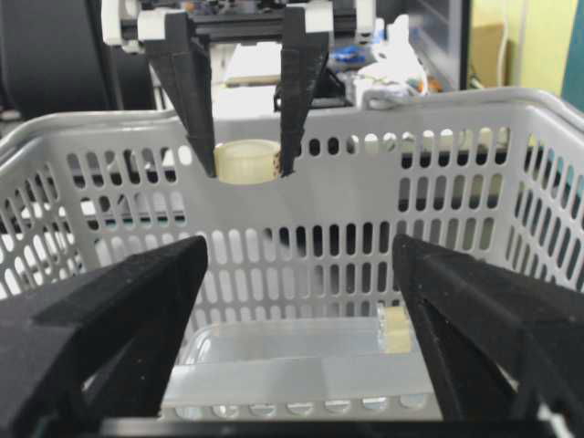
Query: Range to point (421, 315)?
Result: Around 0.135 metres.
Query: How far off is point (129, 336) from point (421, 315)?
Result: Around 0.065 metres.
Query: If I'm looking through this camera, how far away is point (126, 317)?
Result: Around 0.103 metres.
Query: Work out how far point (39, 419) is from the camera's viewpoint.
Result: Around 0.078 metres.
Query: I want to know how far point (129, 336) is from the camera.
Result: Around 0.106 metres.
Query: Report the depth value at point (516, 296).
Result: Around 0.098 metres.
